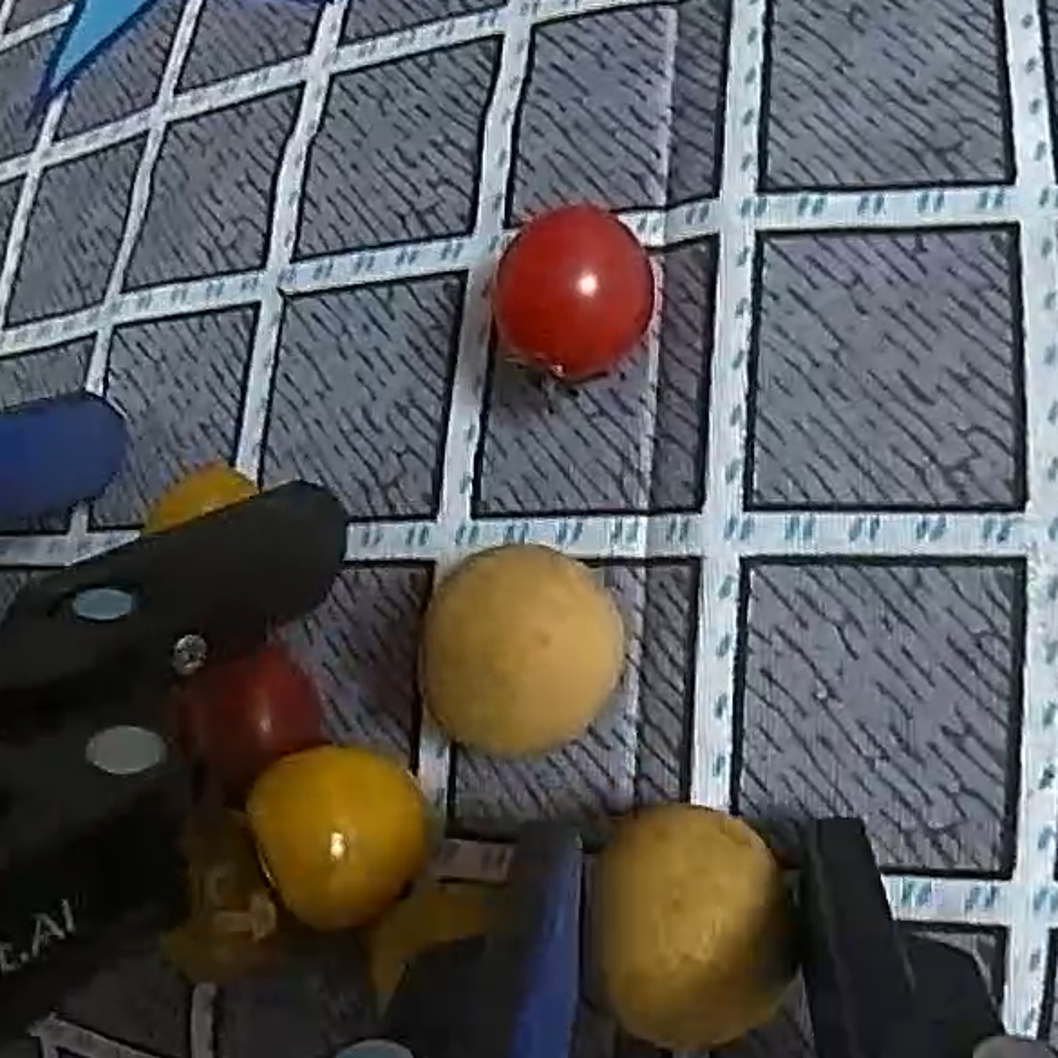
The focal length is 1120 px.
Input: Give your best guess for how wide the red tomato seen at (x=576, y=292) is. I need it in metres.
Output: 0.021 m
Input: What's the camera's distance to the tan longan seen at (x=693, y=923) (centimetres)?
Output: 10.9 cm
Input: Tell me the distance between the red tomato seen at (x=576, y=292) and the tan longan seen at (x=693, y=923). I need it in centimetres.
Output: 7.5 cm
